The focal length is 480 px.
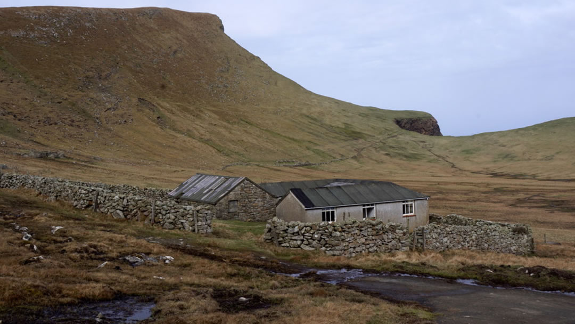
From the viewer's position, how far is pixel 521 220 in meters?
64.4

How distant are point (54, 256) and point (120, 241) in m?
4.41

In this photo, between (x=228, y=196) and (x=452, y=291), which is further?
(x=228, y=196)

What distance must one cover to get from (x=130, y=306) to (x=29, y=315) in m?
2.69

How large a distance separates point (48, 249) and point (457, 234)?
1050 inches

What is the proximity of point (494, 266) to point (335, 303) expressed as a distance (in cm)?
1427

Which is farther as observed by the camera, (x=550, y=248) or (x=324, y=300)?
(x=550, y=248)

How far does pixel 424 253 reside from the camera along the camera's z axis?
1163 inches

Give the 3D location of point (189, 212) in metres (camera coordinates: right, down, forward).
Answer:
(-5.91, 3.07, 28.86)

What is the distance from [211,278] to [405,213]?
2684 centimetres

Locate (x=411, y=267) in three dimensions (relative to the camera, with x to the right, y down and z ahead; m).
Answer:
(6.32, 5.40, 24.38)

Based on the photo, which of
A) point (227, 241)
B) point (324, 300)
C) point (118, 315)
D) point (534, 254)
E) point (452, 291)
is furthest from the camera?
point (534, 254)

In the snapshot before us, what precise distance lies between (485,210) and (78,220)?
6332 cm

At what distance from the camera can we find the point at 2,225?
74.5ft

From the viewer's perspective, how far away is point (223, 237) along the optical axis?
28578 millimetres

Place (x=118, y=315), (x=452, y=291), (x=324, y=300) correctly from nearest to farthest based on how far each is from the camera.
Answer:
(x=118, y=315)
(x=324, y=300)
(x=452, y=291)

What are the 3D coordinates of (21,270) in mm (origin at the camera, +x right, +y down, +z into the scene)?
(-8292, 3395, 14883)

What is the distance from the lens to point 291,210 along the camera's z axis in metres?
37.3

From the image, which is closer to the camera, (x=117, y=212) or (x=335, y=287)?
(x=335, y=287)

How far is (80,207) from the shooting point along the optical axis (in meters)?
32.0

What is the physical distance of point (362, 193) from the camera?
3941 centimetres

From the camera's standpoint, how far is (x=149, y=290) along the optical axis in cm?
1527

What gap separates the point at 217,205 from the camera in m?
39.8
